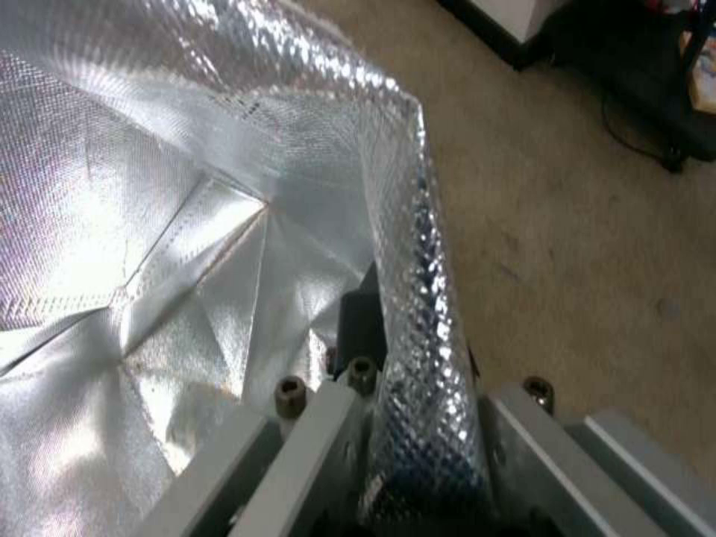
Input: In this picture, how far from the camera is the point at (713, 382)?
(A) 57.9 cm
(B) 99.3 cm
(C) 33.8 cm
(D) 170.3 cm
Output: A
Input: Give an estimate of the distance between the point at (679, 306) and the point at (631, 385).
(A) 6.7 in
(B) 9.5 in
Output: A
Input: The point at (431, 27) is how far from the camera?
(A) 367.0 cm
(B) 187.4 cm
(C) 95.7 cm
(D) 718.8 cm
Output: C
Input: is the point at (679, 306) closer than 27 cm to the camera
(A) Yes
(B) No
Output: B
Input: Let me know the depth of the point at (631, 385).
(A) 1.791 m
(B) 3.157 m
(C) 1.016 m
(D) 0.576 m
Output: D
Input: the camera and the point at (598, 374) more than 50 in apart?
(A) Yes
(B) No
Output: B
